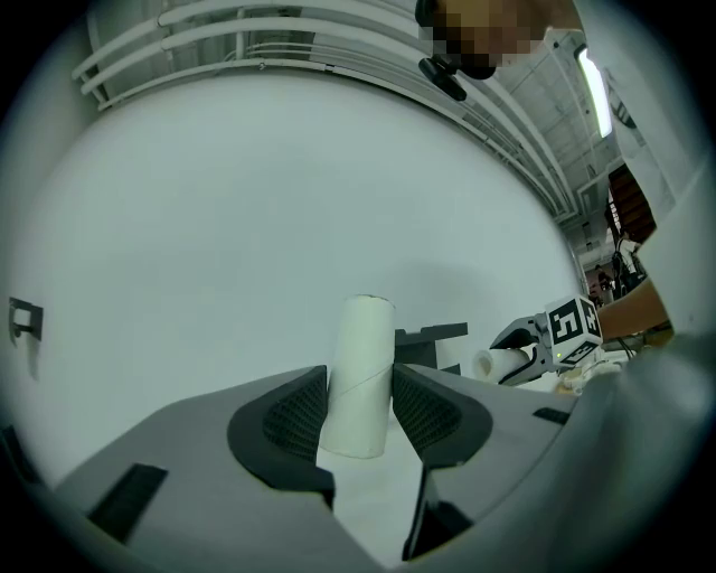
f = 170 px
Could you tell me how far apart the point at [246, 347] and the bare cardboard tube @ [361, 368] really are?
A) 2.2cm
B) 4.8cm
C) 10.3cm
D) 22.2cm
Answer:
D) 22.2cm
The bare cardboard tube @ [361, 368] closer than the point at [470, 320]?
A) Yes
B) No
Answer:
A) Yes
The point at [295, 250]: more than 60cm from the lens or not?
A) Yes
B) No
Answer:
B) No
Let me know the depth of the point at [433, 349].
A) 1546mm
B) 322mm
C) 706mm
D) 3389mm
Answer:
B) 322mm
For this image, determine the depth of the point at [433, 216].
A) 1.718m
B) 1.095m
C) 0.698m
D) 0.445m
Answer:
D) 0.445m
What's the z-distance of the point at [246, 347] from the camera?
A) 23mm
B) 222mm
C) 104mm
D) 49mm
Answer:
B) 222mm
